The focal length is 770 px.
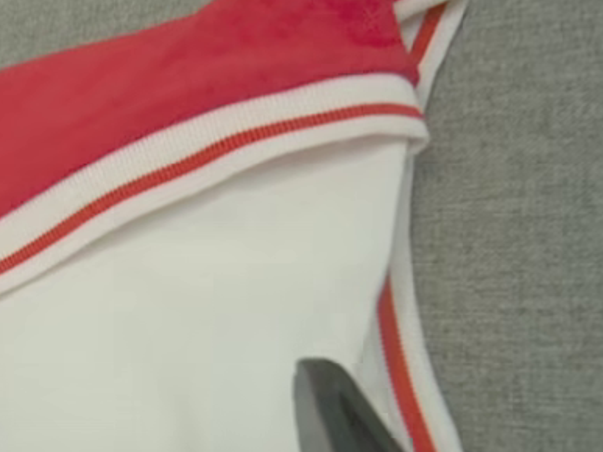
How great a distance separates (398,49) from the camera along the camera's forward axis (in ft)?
0.559

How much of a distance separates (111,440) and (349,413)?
72 mm

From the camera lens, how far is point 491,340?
153mm

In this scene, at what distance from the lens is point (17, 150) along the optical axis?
183 millimetres

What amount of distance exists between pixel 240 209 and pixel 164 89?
0.034m

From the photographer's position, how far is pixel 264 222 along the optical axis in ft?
0.527

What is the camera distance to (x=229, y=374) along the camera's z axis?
148mm

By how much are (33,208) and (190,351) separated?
0.166 feet

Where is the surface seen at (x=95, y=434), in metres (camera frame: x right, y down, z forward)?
(-0.041, 0.042, 0.148)

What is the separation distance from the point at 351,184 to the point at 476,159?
0.029 metres

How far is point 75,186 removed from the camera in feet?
0.544

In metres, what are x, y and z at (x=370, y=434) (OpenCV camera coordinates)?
(0.008, 0.024, 0.090)

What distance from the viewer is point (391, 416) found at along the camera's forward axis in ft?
0.474

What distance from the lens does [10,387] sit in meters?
0.155

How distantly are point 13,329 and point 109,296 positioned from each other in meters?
0.024

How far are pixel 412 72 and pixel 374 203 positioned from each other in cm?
3.0

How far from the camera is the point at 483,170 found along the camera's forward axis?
170mm

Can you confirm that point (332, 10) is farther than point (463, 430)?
Yes

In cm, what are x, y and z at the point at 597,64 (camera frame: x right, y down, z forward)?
(5.8, -3.2, 17.6)
